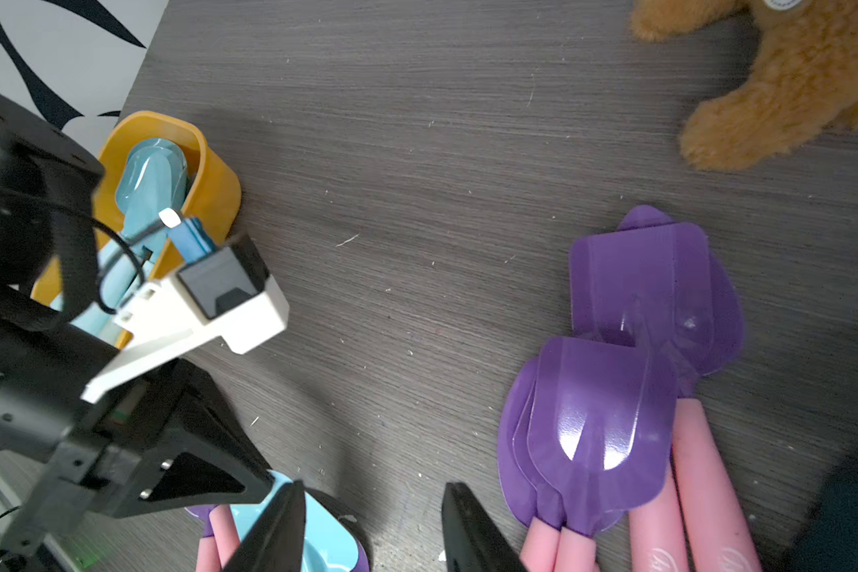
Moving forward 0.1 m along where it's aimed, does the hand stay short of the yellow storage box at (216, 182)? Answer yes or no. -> Yes
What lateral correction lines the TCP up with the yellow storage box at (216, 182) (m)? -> left 0.157
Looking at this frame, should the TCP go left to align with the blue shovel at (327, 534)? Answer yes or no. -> Yes
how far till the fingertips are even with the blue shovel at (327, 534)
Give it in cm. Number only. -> 8.9
